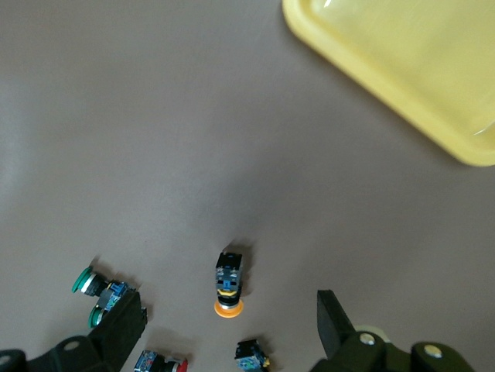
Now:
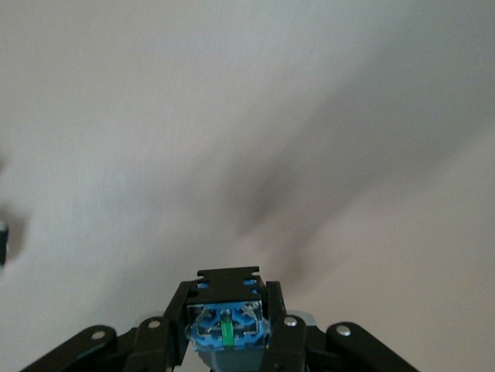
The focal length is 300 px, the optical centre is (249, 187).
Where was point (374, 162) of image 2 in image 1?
[311, 272]
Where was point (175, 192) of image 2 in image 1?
[216, 291]
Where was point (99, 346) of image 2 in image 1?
on the gripper
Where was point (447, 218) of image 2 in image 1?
[360, 293]
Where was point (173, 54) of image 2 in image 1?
[202, 238]
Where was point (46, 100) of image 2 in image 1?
[151, 260]
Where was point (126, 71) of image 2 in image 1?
[183, 246]
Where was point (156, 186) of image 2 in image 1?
[206, 289]
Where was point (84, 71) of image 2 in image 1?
[165, 248]
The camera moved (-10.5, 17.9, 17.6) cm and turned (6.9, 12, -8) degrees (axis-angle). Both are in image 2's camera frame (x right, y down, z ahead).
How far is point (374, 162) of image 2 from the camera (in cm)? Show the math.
Match in image 1: (311, 272)
Lens distortion: small
Corrected for the turn = (311, 272) rotated by (-6.9, -12, 8) degrees = (233, 314)
Disparity in y = 314 - 162 = 152 px
Pixels from centre = 314 - 187 = 127 px
Depth = (focal length * move down - pixels from centre * move ahead) / disparity = (300 * 17.9 - 127 * 17.6) / 152 = (5370 - 2235.2) / 152 = 3134.8 / 152 = 20.6 cm
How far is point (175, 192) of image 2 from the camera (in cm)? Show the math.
Match in image 1: (216, 291)
Lens distortion: small
Corrected for the turn = (216, 291) rotated by (-6.9, -12, 8) degrees = (128, 329)
Disparity in y = 329 - 192 = 137 px
Pixels from centre = 329 - 187 = 142 px
Depth = (focal length * move down - pixels from centre * move ahead) / disparity = (300 * 17.9 - 142 * 17.6) / 137 = (5370 - 2499.2) / 137 = 2870.8 / 137 = 21.0 cm
